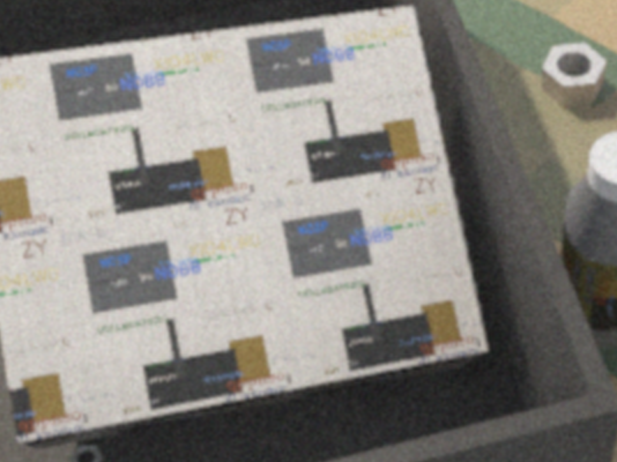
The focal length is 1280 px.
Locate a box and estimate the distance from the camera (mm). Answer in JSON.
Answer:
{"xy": [216, 222], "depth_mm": 571}

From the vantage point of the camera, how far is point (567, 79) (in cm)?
71.8

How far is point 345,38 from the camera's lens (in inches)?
23.44

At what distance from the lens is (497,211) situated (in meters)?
0.58

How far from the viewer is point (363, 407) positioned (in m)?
0.62

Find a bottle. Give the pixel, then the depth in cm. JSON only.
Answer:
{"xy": [615, 236], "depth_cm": 56.0}

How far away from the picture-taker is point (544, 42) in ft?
2.50

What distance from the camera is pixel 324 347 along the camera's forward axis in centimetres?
56.3

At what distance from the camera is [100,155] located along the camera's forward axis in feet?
1.88

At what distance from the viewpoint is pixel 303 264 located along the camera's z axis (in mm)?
570
